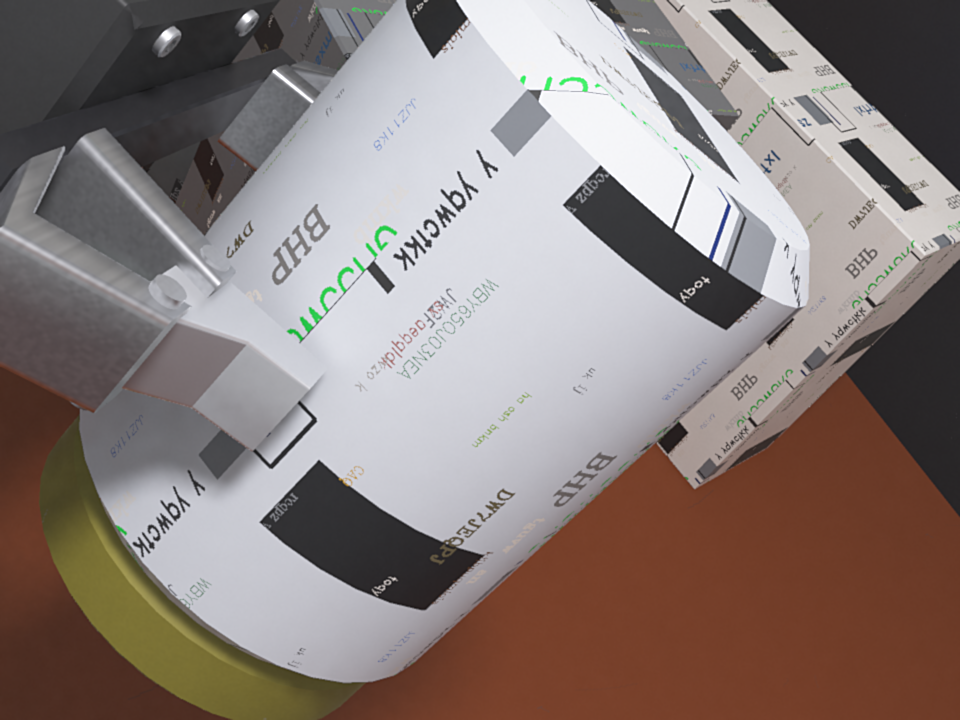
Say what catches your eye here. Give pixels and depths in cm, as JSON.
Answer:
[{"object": "jar", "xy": [458, 341], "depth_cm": 17.3}]

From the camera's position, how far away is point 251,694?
209mm

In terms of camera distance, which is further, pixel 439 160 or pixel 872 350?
pixel 872 350

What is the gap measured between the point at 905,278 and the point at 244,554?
14.30 inches

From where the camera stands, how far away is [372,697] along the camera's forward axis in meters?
0.435

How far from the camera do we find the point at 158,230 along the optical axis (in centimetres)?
16.8

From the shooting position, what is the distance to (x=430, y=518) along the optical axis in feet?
0.615

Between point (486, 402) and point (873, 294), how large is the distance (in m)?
0.354

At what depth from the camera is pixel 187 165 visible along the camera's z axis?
0.525 meters

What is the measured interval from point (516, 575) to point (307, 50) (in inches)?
9.45

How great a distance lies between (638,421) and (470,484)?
27mm

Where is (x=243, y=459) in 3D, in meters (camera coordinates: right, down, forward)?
(-0.035, 0.015, 0.187)

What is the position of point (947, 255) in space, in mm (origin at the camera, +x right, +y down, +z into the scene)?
(187, -42, 508)

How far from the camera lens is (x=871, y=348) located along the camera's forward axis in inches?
34.20

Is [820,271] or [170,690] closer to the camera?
[170,690]

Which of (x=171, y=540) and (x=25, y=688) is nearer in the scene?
(x=171, y=540)

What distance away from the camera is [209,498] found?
19.0 centimetres

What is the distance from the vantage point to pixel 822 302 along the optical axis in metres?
0.511
